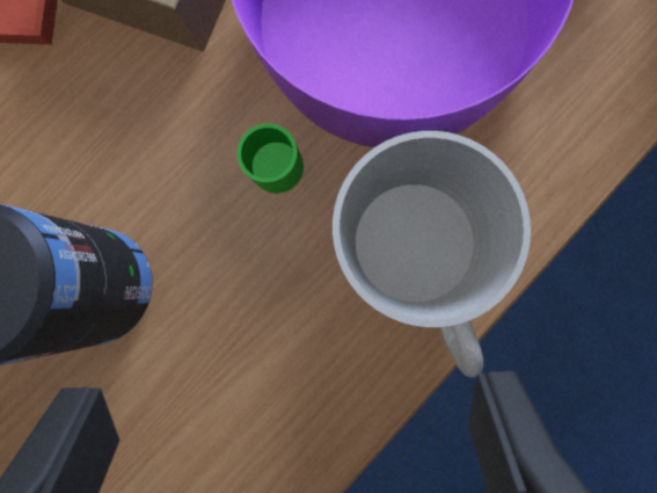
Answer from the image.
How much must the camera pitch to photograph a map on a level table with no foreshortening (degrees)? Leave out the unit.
6
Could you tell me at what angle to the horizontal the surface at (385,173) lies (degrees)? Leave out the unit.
85
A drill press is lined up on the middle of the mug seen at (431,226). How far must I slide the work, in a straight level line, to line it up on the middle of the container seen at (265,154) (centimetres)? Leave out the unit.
10.3
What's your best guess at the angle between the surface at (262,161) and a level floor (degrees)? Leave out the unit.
0
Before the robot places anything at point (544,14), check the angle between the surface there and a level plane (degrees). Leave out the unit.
85
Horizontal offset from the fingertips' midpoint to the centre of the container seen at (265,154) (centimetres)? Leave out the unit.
11.6
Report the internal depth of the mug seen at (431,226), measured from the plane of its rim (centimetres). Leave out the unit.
8.1
